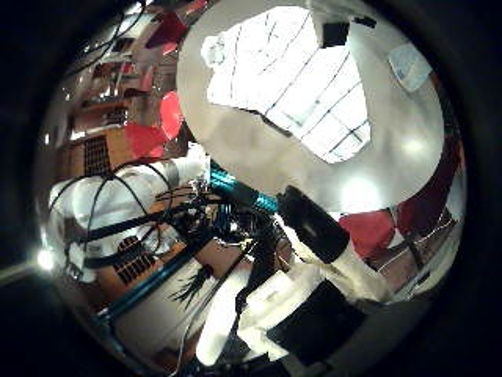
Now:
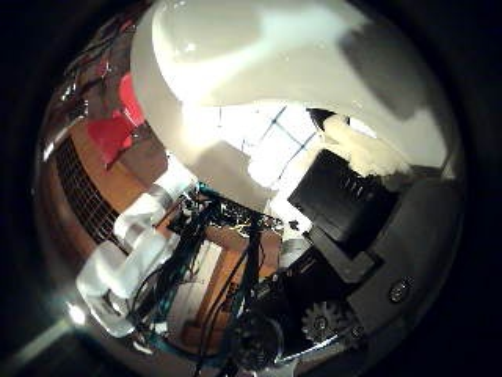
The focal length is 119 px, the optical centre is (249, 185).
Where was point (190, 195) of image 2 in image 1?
[199, 190]
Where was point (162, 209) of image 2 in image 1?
[166, 179]
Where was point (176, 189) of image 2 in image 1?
[187, 167]
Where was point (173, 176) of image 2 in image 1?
[189, 159]
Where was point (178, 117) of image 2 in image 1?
[204, 100]
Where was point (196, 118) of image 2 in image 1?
[217, 95]
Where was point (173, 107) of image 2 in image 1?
[202, 94]
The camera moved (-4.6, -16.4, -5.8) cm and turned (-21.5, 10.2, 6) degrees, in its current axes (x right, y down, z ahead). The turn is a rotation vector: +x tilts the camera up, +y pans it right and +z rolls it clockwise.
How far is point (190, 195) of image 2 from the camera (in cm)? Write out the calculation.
In image 1: (199, 190)
Lens distortion: small
Corrected for the turn = (199, 190) rotated by (21.5, -10.2, -6) degrees = (167, 149)
Parallax in y = 149 − 195 = -46 px
Pixels from centre = 149 − 185 = -36 px
Depth = (focal length × move down − pixels from centre × move ahead) ÷ parallax = (119 × (-16.4) − (-36) × (-5.8)) ÷ (-46) = (-1951.6 − 208.8) ÷ (-46) = -2160.4 ÷ (-46) = 47.0 cm
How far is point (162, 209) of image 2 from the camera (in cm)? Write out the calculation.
In image 1: (166, 179)
Lens distortion: too large to triangulate
Depth ≈ 29.9 cm
